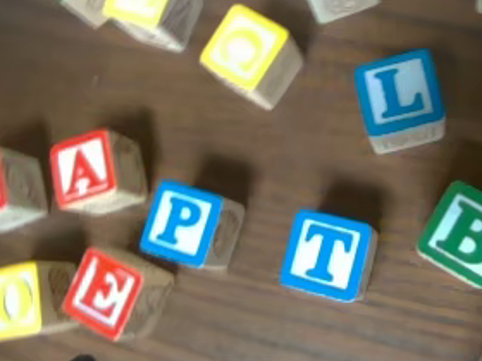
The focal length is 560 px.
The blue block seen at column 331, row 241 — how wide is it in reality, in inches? 1.2
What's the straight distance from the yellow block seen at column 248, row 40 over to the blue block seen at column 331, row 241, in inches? 3.6
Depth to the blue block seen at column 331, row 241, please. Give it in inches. 8.4
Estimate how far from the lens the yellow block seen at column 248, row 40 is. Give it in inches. 9.3
